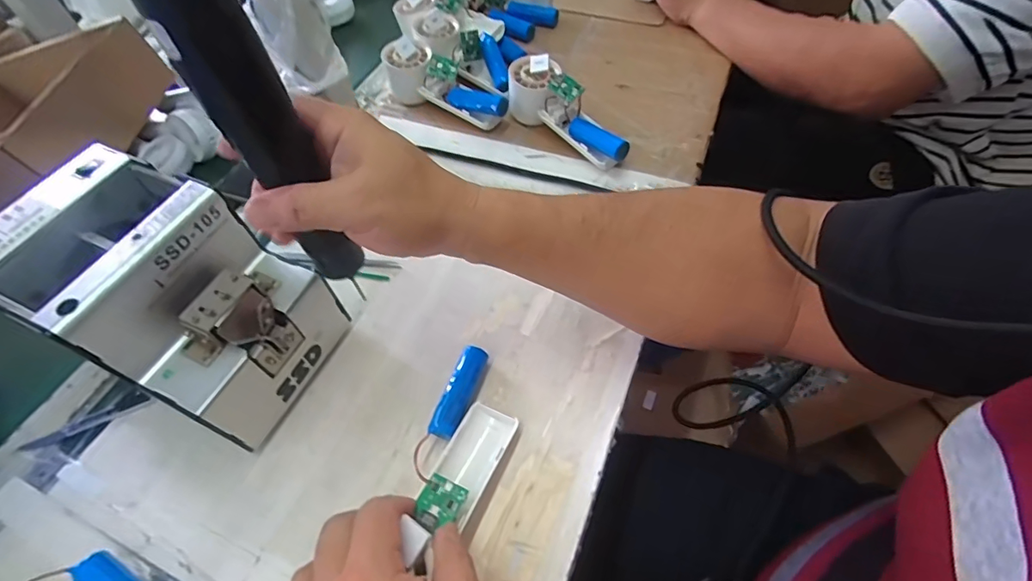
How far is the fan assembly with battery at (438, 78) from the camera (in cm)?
56.6
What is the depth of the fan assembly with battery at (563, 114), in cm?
52.4
